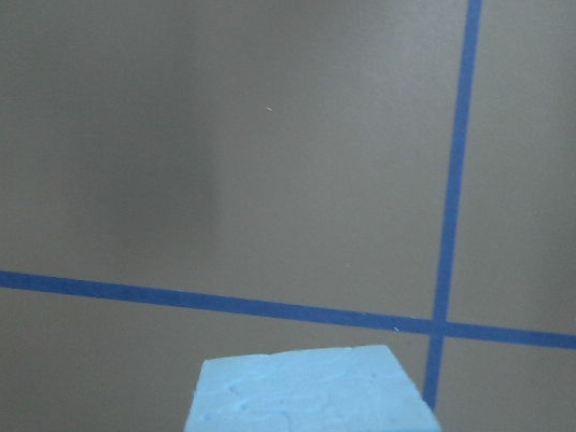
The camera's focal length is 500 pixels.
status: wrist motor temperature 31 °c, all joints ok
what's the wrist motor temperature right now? 31 °c
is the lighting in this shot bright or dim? dim
Looking at this photo, would you say the point at [332, 427] is nearer to the camera than the tape cross at [436, 328]? Write 1 for yes and 0 for no. 1
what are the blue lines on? a flat grey surface
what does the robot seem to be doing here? moving over a marked surface
